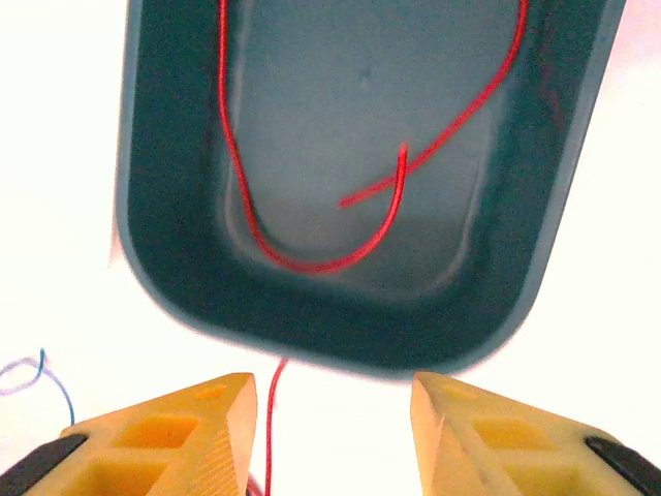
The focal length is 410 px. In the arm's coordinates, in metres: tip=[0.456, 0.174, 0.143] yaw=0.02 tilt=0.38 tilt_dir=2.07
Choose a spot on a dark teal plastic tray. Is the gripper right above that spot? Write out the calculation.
Dark teal plastic tray: pixel (336, 82)
Spot straight below the gripper: (374, 282)
Error right in the image: about -0.021 m
Error up in the image: about 0.101 m
Image right, in the arm's axes = (cos(yaw), sin(yaw)) = (cos(0.02), sin(0.02)) = (1.000, 0.020)
Image up, in the arm's axes = (-sin(yaw), cos(yaw)) = (-0.020, 1.000)
Move = error right * image right + error up * image up = -0.021 * (1.000, 0.020) + 0.101 * (-0.020, 1.000) = (-0.023, 0.101) m
Goal = tip + move = (0.456, 0.174) + (-0.023, 0.101) = (0.433, 0.275) m
Length of the move = sqrt((-0.023)^2 + 0.101^2) = 0.104 m
Lined up (within 0.02 m)? 0.104 >= 0.02, so no
